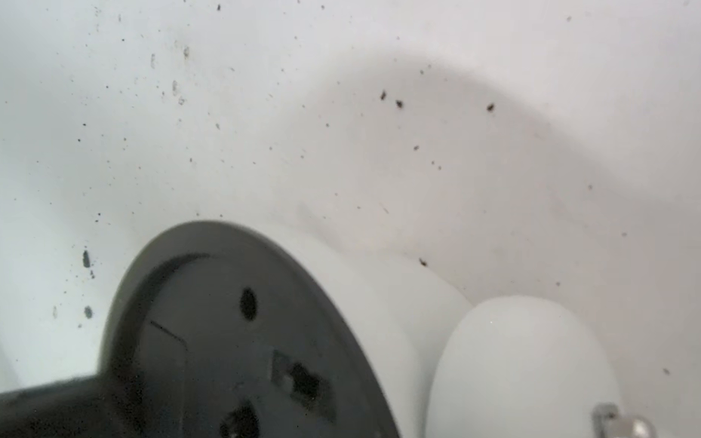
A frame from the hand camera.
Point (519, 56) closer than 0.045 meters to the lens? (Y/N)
N

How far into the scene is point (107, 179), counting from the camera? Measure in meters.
I'd estimate 0.243 meters.

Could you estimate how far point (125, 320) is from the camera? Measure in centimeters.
Roughly 13.4 centimeters from the viewpoint.

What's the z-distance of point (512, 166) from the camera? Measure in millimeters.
It's roughly 103 millimeters from the lens.

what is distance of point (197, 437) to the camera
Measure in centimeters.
I'd estimate 11.2 centimeters.

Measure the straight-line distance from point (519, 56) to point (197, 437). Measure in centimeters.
Straight line: 9.9 centimeters.

